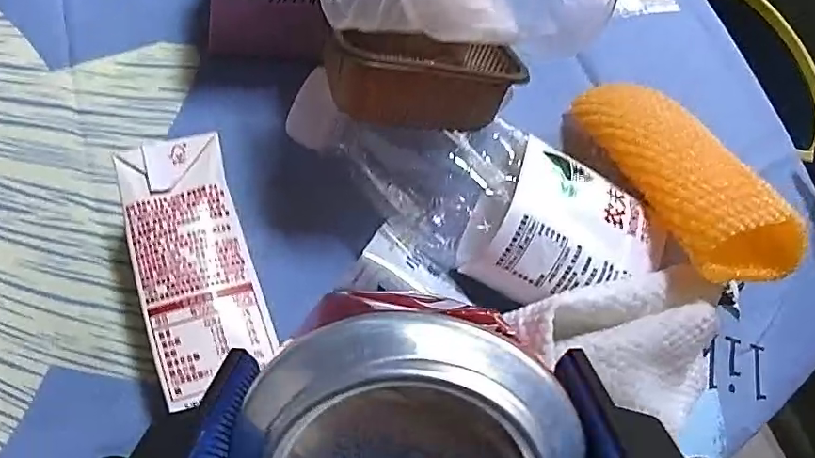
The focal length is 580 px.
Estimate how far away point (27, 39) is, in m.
0.222
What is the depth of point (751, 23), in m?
0.547
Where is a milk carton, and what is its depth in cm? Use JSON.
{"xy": [192, 260], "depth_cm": 16.4}
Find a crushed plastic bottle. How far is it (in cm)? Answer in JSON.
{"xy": [503, 204], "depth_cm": 19.8}
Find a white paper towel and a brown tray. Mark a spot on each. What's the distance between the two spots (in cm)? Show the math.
White paper towel: pixel (635, 355), depth ≈ 18.8 cm
Brown tray: pixel (419, 82), depth ≈ 18.1 cm
Gap in the image plane ≈ 11.9 cm
Depth gap = 18.8 − 18.1 = 0.7 cm
Total distance = √(gap in the image plane² + depth gap²) = √(11.9² + 0.7²) = 11.9 cm
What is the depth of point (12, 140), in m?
0.205
